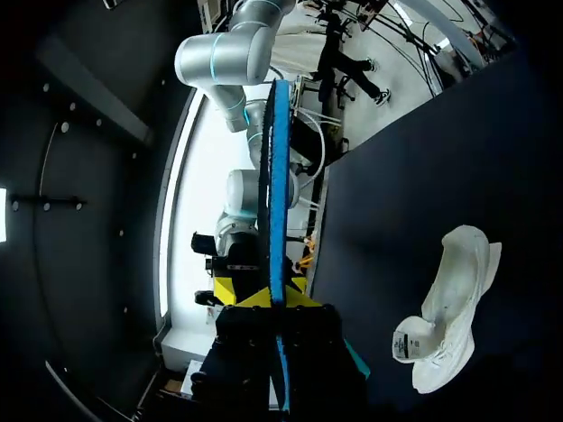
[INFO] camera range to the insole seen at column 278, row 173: 8 cm.
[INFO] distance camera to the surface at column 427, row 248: 30 cm.
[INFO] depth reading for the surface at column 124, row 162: 226 cm.
